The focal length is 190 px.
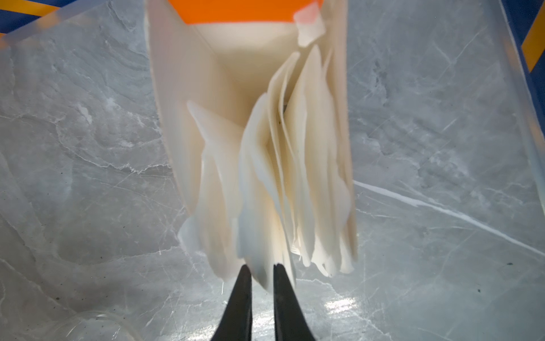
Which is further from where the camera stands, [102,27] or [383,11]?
[102,27]

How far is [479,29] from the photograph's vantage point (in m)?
0.158

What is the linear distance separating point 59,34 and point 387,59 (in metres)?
0.335

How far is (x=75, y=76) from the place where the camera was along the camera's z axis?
204mm

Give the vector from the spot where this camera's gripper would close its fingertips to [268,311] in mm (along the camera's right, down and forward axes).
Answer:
(3, 77, 84)

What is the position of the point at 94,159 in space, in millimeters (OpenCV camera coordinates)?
(-180, -6, 201)

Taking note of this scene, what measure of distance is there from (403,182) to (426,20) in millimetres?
131

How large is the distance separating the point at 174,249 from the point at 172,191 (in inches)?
2.12

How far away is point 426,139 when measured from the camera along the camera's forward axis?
163mm

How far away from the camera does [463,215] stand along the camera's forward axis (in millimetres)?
159

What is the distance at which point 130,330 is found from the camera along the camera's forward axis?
0.641 feet

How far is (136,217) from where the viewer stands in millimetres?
195

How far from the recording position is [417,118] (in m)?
0.164

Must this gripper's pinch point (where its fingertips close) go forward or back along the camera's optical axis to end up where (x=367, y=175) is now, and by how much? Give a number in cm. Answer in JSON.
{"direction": "forward", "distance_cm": 7.4}

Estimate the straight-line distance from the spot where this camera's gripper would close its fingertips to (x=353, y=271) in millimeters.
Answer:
115

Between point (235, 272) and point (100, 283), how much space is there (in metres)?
0.210

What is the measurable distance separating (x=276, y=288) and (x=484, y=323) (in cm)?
20.9

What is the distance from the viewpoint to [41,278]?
20.9cm

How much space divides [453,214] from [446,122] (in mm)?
72

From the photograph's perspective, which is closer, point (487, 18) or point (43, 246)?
point (487, 18)

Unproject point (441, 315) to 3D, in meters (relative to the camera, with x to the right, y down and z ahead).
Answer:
(0.148, 0.118, 0.161)

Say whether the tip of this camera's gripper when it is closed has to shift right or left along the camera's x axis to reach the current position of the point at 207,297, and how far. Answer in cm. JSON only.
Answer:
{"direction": "left", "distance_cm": 5.6}

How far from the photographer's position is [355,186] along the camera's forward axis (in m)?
0.170

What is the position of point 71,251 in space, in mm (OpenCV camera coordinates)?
(-209, 87, 204)

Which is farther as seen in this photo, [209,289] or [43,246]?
[43,246]
